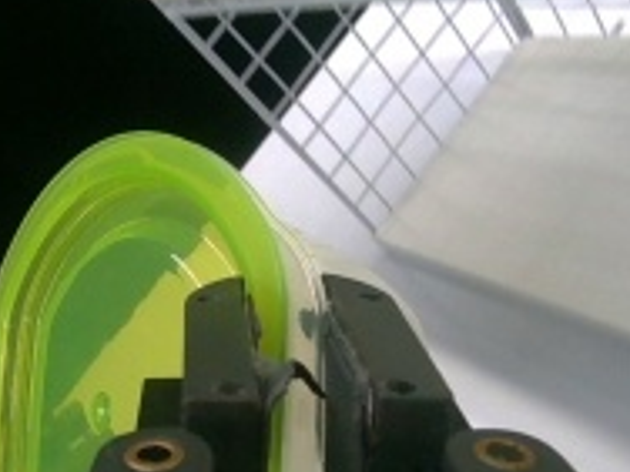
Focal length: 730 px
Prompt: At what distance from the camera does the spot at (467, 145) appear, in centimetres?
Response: 43.3 cm

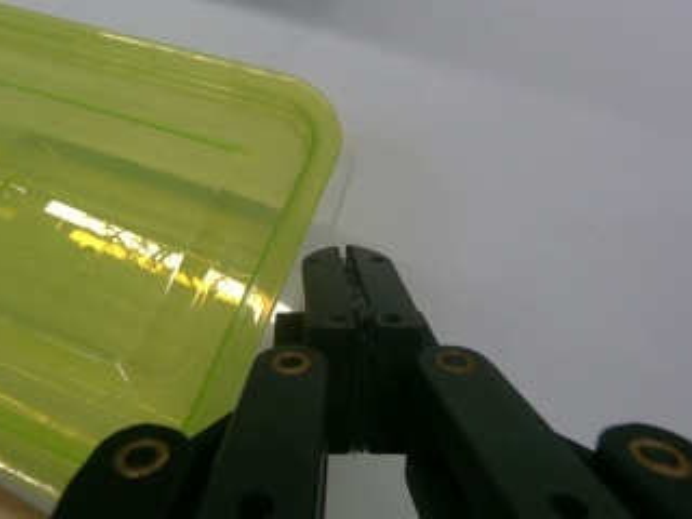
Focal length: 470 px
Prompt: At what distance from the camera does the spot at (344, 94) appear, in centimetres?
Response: 19.6 cm

